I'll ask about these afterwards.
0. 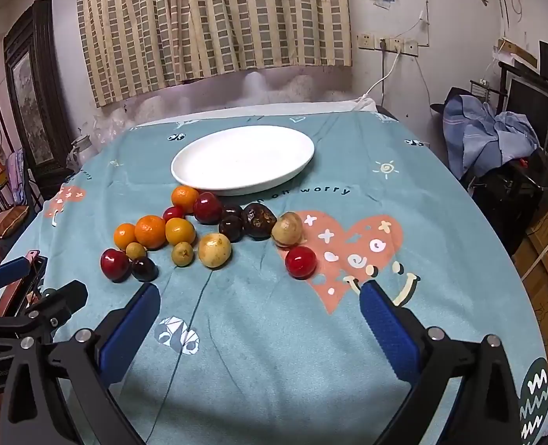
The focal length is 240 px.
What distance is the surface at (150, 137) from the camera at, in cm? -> The surface at (150, 137) sits about 62.6 cm away.
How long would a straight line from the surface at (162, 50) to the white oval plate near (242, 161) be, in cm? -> It's about 96.3 cm.
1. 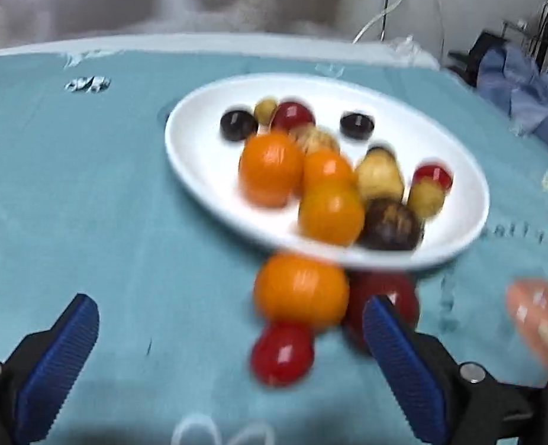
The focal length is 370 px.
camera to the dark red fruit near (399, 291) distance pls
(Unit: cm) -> 16.5 cm from the camera.
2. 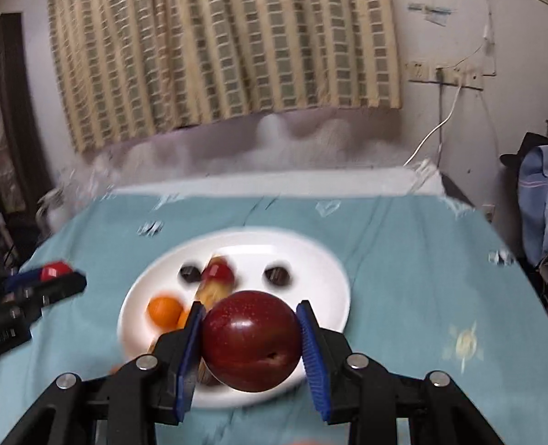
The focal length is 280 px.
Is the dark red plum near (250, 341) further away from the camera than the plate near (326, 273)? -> nope
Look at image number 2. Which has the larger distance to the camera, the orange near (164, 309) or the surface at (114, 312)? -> The surface at (114, 312) is further away.
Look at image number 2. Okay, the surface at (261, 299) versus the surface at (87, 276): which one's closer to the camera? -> The surface at (261, 299) is closer.
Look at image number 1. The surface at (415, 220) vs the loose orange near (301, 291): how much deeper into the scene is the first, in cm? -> 5.6 cm farther.
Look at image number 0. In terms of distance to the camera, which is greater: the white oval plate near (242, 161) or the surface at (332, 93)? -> I think the surface at (332, 93).
